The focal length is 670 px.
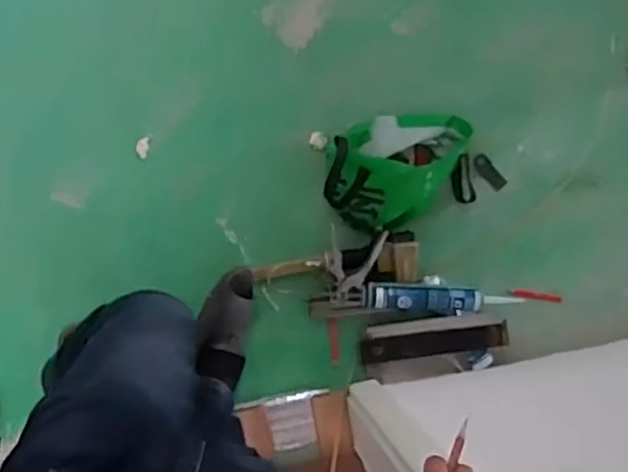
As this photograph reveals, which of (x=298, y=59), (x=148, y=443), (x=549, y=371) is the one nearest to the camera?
(x=148, y=443)

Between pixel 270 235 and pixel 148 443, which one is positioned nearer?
pixel 148 443

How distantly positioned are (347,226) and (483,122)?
0.420 meters

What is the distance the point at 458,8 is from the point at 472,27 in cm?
6.6

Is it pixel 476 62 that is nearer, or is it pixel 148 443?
pixel 148 443

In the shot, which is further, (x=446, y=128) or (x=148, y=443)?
(x=446, y=128)

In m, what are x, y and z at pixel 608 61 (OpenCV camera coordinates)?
(0.674, -0.399, 1.538)

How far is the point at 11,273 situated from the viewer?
1.396 metres

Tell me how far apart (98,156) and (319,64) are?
524 millimetres

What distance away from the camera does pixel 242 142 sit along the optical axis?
145.4 centimetres

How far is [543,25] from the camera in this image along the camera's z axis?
1.604 metres

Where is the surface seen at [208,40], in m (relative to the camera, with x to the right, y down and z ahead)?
(-0.226, -0.419, 1.439)

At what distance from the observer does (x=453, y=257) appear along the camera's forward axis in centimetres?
157.4

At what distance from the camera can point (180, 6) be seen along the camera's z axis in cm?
144.5

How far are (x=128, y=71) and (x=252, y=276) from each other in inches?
20.11

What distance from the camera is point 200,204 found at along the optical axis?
1.453 metres

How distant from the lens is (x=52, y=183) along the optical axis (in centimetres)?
141.9

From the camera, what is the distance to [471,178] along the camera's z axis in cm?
153.3

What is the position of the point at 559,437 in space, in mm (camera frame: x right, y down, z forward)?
(348, 284, 952)

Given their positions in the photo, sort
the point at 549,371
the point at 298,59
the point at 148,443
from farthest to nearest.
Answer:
the point at 298,59
the point at 549,371
the point at 148,443

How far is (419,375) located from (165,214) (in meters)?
0.666

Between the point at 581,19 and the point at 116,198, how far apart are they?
114.4cm

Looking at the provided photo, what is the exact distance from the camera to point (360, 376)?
1.495 m
